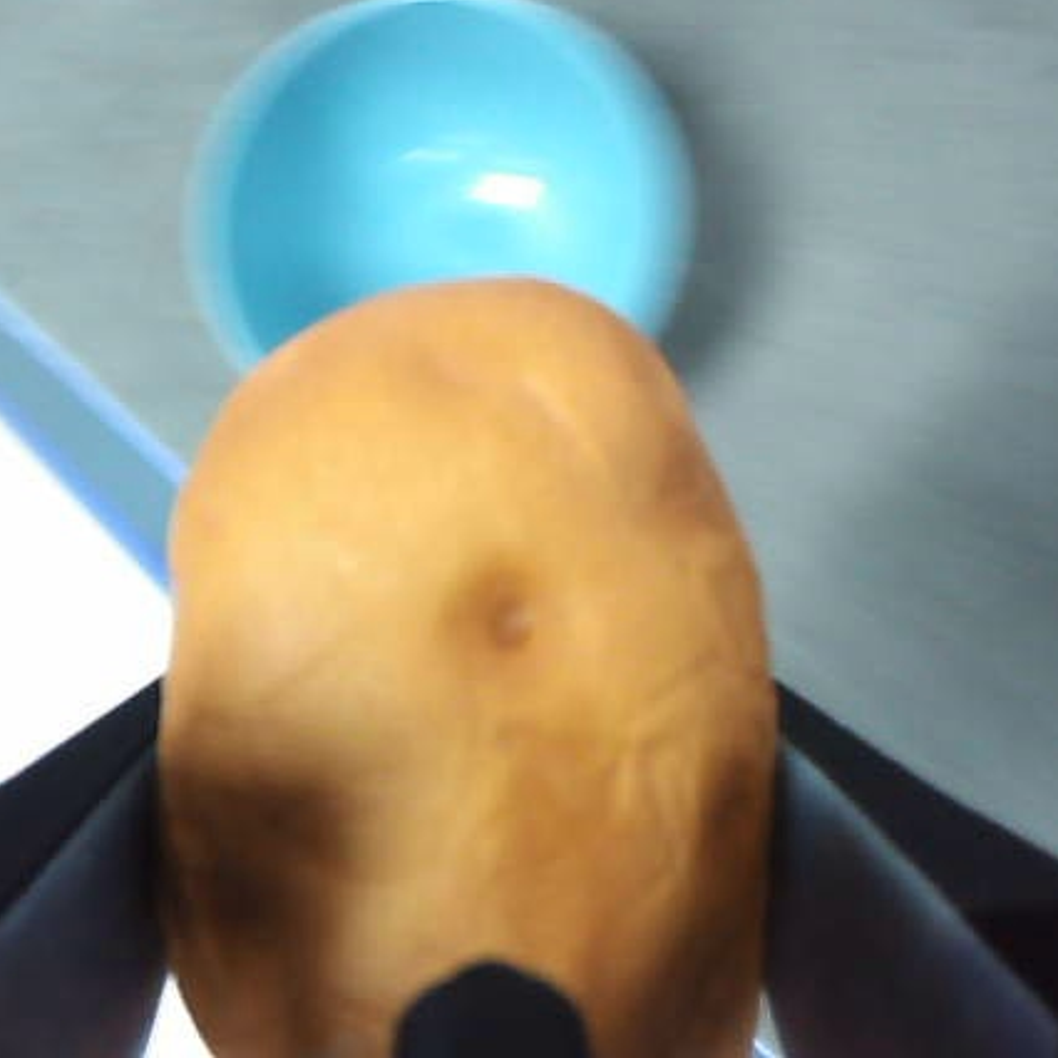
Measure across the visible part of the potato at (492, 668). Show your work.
Real span ≈ 5.2 cm
Edge pixels: (170, 668), (768, 668)
Span in the image = 768 - 170 = 598 px
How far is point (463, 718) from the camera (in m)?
0.084
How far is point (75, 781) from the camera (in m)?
0.094
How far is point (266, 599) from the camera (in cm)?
8.8
